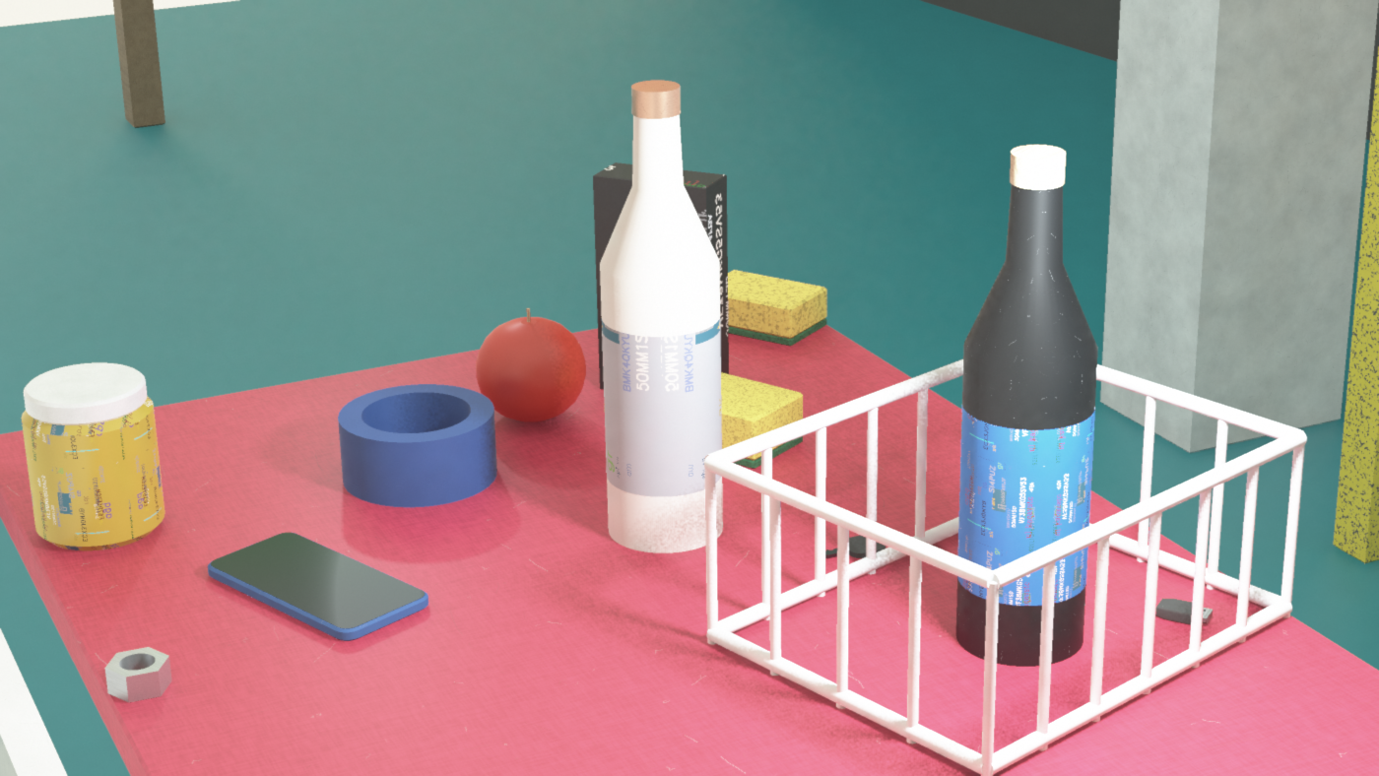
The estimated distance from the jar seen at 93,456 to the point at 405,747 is 1.1 ft.
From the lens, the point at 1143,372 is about 10.7 ft away.
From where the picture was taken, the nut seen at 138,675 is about 4.5 ft away.
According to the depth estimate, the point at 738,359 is 6.1 ft from the camera.
